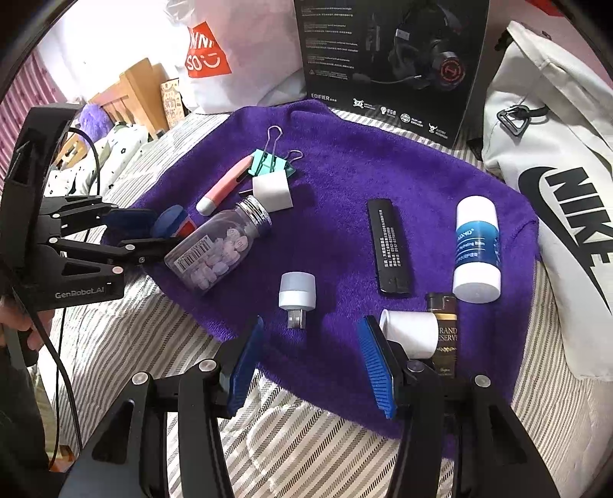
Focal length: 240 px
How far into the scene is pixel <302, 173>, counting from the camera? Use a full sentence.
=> In this image, the depth of pixel <302, 173> is roughly 21.4 cm.
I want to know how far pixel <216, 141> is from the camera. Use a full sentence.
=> Pixel <216, 141> lies at roughly 22.6 cm from the camera.
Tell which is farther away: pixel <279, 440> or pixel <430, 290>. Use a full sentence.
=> Of pixel <279, 440> and pixel <430, 290>, the one with the larger depth is pixel <430, 290>.
